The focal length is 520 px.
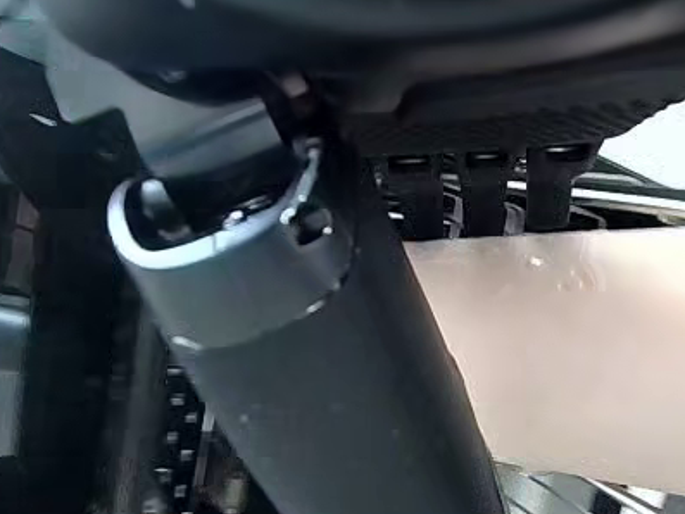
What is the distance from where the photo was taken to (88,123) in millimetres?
173

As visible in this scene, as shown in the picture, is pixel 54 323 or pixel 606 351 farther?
pixel 54 323

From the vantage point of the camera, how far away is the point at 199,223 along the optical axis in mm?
61

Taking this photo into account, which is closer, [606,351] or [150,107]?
[150,107]

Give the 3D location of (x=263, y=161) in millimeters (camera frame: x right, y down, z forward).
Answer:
(-8, -10, 59)

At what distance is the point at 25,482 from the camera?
18.5 cm

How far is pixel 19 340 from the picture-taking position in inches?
6.92

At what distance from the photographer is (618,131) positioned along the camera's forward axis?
0.234 ft

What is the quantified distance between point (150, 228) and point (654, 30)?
54 millimetres

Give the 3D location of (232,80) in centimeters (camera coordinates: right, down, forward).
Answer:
(-1.1, -1.8, 5.5)

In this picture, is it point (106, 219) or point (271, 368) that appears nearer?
point (271, 368)

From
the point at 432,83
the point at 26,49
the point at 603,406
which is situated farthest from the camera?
the point at 26,49

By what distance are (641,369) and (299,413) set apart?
0.09 m

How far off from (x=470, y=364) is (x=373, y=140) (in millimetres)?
78

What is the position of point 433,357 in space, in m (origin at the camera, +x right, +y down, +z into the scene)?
(0.011, 0.012, 0.060)

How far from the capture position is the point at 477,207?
0.473ft

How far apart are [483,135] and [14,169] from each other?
14.7 cm

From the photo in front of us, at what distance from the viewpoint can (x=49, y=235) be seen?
0.571 feet

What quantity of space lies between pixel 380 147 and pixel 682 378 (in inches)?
3.31

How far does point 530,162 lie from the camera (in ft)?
0.39

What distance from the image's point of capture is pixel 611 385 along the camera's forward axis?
109mm

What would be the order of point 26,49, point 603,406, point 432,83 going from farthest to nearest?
point 26,49, point 603,406, point 432,83
